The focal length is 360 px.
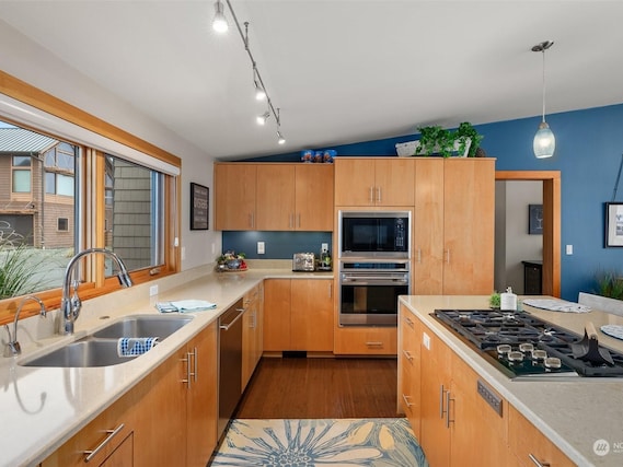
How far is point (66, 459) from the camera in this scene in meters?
0.93

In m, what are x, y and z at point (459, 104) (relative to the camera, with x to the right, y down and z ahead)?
(1.42, -1.24, 3.36)

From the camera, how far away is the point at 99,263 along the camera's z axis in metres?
2.11

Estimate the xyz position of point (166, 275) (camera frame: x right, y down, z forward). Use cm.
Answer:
(-120, 35, 301)

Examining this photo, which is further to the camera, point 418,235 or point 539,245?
point 539,245

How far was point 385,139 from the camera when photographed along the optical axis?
4.39 metres

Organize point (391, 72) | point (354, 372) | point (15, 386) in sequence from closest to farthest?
point (15, 386) < point (391, 72) < point (354, 372)

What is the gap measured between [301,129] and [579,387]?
3.06 m

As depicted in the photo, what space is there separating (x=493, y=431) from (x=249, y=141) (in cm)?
323

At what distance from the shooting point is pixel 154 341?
5.55ft

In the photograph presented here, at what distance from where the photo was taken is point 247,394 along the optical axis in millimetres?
3053

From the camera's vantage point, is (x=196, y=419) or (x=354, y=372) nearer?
(x=196, y=419)

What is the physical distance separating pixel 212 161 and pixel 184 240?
1233 millimetres

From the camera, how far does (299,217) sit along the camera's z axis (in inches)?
166

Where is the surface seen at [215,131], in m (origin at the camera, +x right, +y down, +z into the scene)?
(-0.85, -0.90, 3.18)

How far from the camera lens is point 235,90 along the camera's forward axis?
231cm

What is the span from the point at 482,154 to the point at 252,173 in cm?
258

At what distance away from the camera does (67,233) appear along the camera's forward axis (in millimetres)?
1990

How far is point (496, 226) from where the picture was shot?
19.4ft

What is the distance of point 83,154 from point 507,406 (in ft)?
7.70

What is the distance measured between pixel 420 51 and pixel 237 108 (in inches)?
52.5

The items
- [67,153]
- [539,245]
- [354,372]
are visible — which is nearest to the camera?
[67,153]

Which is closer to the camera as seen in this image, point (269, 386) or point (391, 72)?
point (391, 72)
